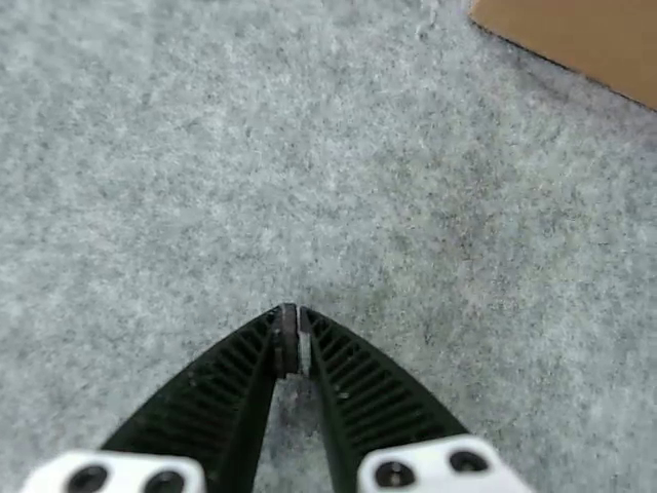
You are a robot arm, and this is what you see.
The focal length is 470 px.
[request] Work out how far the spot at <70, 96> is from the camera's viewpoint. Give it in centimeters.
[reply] around 13.5 centimeters
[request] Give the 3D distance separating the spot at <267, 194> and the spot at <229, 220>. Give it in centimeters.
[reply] around 1.4 centimeters
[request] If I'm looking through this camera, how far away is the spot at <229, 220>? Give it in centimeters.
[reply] around 13.8 centimeters
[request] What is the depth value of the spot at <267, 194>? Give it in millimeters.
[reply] around 141 millimeters
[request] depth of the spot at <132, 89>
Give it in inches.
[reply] around 5.5 inches
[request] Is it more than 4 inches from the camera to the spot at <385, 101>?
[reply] yep
